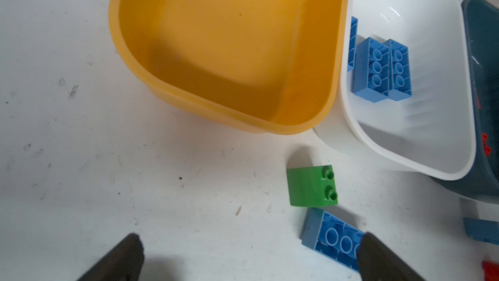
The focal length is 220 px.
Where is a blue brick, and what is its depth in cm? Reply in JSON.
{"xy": [330, 237], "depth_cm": 19.8}
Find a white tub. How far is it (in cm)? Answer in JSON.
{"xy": [417, 131], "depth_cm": 26.8}
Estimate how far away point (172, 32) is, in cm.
20.7
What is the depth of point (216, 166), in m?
0.195
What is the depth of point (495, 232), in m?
0.255
